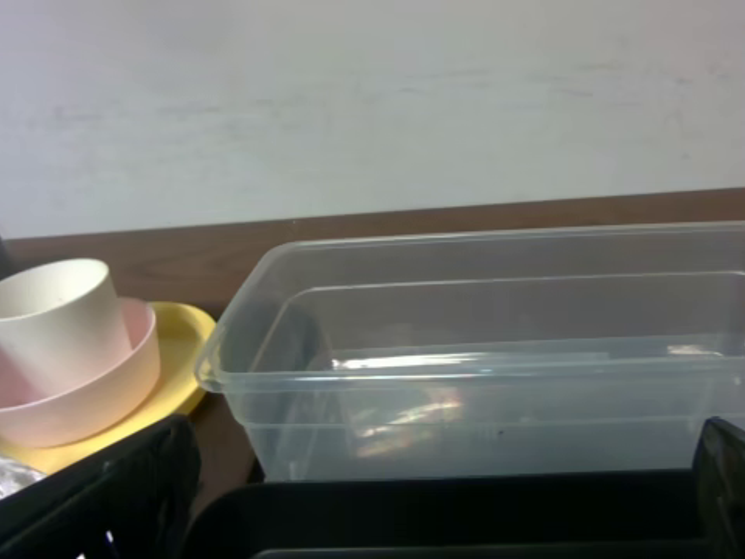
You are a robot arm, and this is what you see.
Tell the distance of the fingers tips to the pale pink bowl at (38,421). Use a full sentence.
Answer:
The pale pink bowl at (38,421) lies roughly 309 mm from the fingertips.
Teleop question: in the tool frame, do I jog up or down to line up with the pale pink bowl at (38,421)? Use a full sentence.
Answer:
To aim directly at the pale pink bowl at (38,421), the end effector must shift, in its own frame, down.
